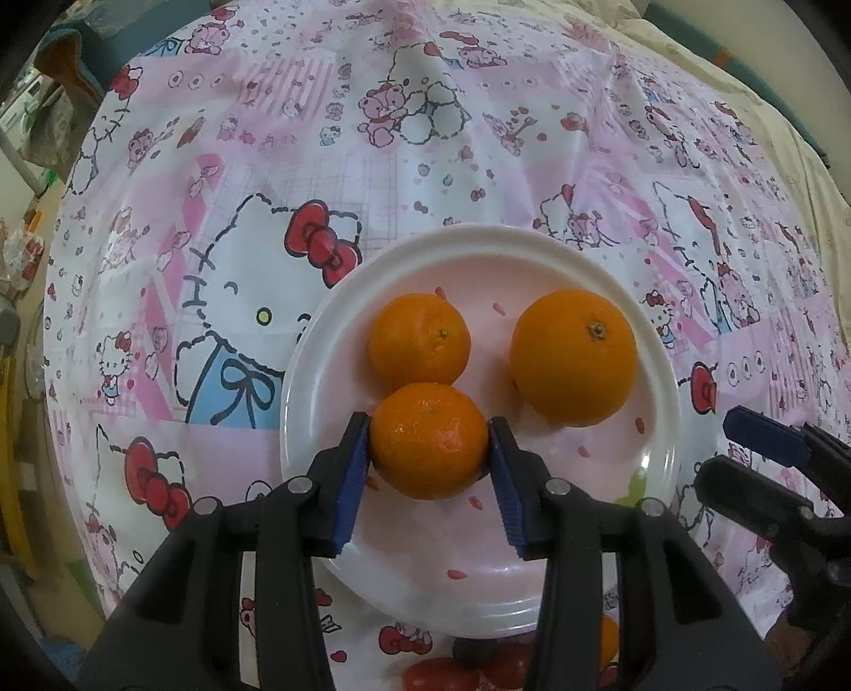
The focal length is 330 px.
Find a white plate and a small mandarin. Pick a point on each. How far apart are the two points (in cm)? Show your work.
White plate: at (660, 403), depth ~ 14.4 cm
Small mandarin: at (419, 340), depth ~ 13.0 cm
Difference across the image ~ 13.5 cm
Depth difference = 14.4 - 13.0 = 1.4 cm
Distance = sqrt(difference across the image**2 + depth difference**2) = sqrt(13.5**2 + 1.4**2) = 13.6 cm
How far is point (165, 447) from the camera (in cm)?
11.1
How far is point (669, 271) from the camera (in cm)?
17.4
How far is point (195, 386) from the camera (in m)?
0.121
